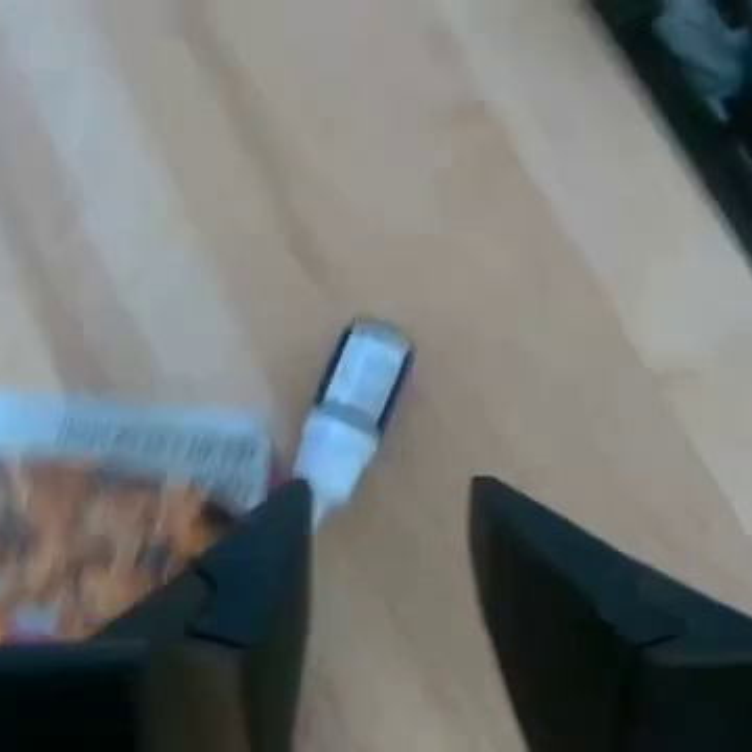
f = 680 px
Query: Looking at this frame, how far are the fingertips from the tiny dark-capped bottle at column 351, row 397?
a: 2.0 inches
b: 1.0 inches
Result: a
